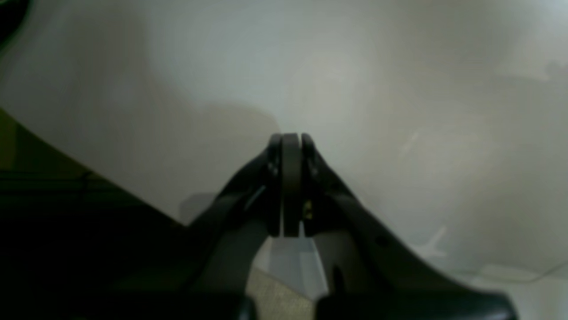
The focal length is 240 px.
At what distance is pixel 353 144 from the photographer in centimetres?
12.0

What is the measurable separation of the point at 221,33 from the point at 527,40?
158 millimetres

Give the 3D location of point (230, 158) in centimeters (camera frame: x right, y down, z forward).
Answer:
(-3.4, -0.3, 13.8)

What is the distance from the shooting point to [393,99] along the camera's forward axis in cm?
11.7

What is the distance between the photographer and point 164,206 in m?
0.147

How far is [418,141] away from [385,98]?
0.085 ft

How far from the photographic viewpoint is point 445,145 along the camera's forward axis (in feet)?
0.357

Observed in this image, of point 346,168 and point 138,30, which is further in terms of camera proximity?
point 138,30

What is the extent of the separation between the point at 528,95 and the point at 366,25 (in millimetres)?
80

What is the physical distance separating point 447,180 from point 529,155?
0.033 meters

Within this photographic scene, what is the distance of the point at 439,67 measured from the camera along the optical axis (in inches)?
4.47

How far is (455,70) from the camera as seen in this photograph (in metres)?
0.112

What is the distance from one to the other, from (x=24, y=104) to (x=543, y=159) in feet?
1.113

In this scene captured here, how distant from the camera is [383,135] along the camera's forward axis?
116 millimetres

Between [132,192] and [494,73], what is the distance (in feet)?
0.683

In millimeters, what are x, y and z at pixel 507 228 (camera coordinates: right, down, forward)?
(91, 27, 99)

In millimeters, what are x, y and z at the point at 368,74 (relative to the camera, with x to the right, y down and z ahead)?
(40, -45, 122)

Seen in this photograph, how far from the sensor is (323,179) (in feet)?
0.286

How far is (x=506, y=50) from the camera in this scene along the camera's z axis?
0.107 m

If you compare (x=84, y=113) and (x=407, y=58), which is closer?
(x=407, y=58)

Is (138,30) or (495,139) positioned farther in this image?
(138,30)
